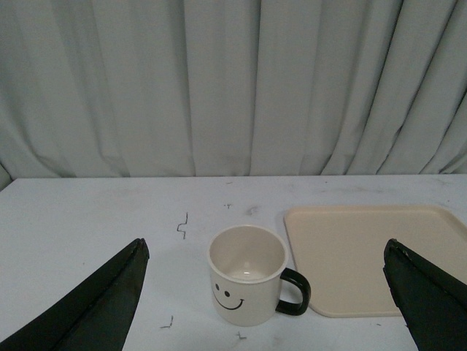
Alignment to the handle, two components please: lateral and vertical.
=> Right 55 mm, down 237 mm.
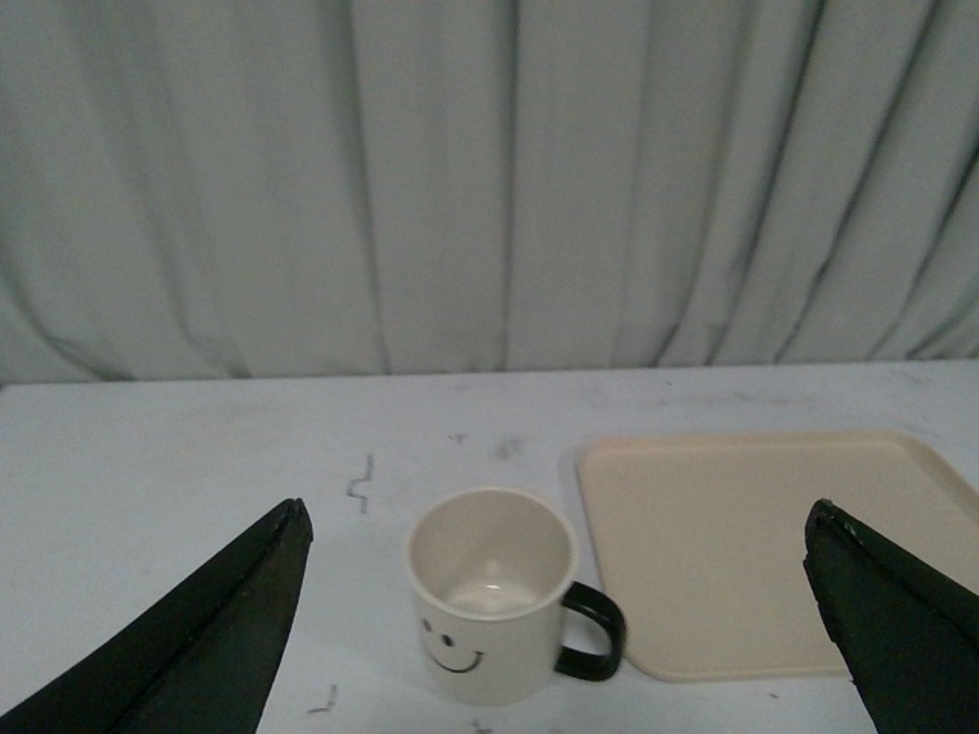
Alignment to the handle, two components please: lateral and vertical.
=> Right 45 mm, down 238 mm.
